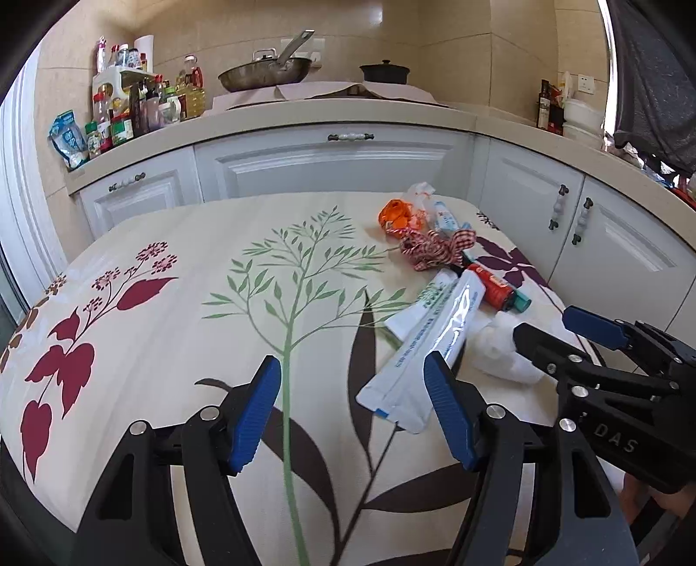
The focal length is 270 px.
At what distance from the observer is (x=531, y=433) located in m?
0.063

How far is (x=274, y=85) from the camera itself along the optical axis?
600 mm

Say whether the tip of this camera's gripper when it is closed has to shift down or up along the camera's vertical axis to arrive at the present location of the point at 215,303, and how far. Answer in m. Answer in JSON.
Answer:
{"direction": "up", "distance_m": 0.025}

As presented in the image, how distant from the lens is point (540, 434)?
0.063 meters

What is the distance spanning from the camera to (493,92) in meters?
0.633

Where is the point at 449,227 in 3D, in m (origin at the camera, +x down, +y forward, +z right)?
(-0.069, 0.264, 0.104)

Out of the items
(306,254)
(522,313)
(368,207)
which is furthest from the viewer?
(368,207)

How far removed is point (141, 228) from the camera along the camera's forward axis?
37.9 centimetres

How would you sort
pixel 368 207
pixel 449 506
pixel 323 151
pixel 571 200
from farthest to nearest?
pixel 323 151
pixel 571 200
pixel 368 207
pixel 449 506

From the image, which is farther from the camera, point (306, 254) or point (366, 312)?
point (306, 254)

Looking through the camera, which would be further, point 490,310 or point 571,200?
point 571,200

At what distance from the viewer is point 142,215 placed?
43.6 centimetres

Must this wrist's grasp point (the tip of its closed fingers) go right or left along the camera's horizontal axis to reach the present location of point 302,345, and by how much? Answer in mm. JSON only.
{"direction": "left", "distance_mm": 34}

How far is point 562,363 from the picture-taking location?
0.301ft

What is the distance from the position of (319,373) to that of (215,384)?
0.071 m

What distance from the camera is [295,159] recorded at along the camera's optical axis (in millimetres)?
592

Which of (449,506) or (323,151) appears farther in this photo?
(323,151)

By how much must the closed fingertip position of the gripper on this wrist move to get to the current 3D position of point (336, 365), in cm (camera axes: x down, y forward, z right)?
(1.3, 3.9, -0.9)

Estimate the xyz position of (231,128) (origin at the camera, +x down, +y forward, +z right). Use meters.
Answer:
(-0.374, 0.481, -0.275)

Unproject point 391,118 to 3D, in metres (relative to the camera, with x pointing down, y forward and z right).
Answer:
(-0.443, 0.571, 0.101)

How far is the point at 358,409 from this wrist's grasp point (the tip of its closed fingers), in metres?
0.036

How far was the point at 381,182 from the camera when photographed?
695 mm

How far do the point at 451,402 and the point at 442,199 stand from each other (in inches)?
16.47

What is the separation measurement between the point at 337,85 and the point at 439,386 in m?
0.746

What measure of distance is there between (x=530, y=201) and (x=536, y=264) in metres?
0.169

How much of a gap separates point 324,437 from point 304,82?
1.225m

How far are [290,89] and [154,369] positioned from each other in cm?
73.2
